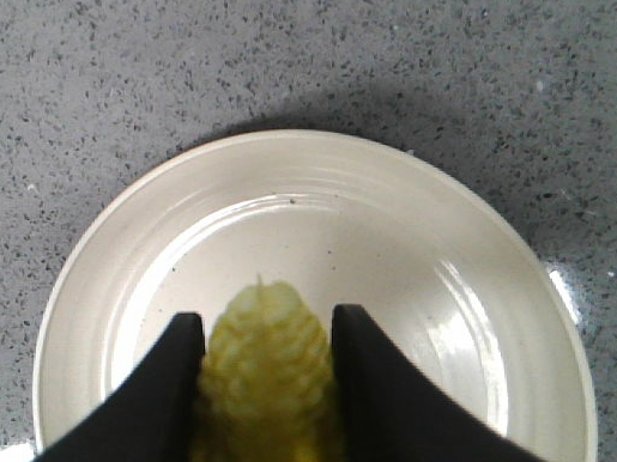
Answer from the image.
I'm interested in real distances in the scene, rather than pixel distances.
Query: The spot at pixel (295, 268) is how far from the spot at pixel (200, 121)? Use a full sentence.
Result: The straight-line distance between the spot at pixel (200, 121) and the spot at pixel (295, 268) is 7.1 centimetres.
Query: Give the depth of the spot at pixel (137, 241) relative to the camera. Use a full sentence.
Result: Measured from the camera, the spot at pixel (137, 241) is 22.3 centimetres away.
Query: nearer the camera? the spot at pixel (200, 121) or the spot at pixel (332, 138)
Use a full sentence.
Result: Weighing the spot at pixel (200, 121) against the spot at pixel (332, 138) for camera distance, the nearer is the spot at pixel (332, 138).
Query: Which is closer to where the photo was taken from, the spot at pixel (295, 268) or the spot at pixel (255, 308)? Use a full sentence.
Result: Looking at the spot at pixel (295, 268) and the spot at pixel (255, 308), what sits nearer the lens is the spot at pixel (255, 308).
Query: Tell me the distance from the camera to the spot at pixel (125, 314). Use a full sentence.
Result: Seen from the camera, the spot at pixel (125, 314) lies at a depth of 23.1 centimetres.
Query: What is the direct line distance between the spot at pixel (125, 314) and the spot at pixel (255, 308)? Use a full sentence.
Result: Measured point to point, the spot at pixel (125, 314) and the spot at pixel (255, 308) are 14.3 centimetres apart.
